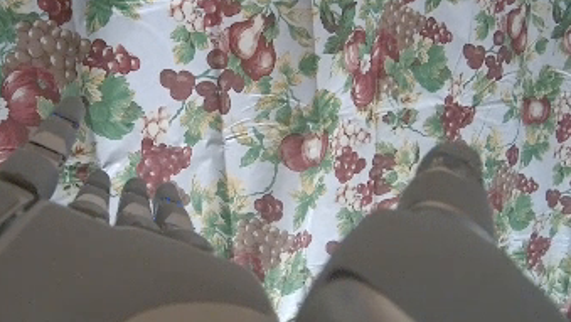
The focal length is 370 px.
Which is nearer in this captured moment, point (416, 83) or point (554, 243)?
point (416, 83)

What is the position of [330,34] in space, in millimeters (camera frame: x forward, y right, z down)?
(601, 65, -183)

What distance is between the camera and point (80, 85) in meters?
0.44

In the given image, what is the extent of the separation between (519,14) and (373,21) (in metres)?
0.34

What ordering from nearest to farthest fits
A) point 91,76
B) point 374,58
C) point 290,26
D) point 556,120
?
point 91,76
point 290,26
point 374,58
point 556,120

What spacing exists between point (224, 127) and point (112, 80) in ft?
0.60

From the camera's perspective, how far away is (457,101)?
0.78 metres

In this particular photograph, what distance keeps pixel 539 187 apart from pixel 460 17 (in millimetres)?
436

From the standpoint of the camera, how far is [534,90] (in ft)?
2.88

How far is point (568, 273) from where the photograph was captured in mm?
1081

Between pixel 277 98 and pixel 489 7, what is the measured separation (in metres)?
0.45

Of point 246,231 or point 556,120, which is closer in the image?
point 246,231

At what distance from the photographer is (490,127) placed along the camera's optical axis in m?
0.84

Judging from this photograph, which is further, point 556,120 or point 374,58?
point 556,120

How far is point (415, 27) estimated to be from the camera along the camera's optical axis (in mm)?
705

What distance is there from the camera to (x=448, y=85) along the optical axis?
30.15 inches

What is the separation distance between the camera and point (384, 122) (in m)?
0.72

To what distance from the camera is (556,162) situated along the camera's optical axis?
962mm

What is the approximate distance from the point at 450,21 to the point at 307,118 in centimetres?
33.7

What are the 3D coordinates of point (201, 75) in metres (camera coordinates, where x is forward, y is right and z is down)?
(0.540, -0.128, -0.119)

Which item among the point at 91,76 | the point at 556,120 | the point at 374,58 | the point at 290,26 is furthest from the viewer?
the point at 556,120

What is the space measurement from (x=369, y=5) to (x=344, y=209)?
0.33 metres

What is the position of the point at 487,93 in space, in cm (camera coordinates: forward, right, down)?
(81.8, 38.0, -12.4)
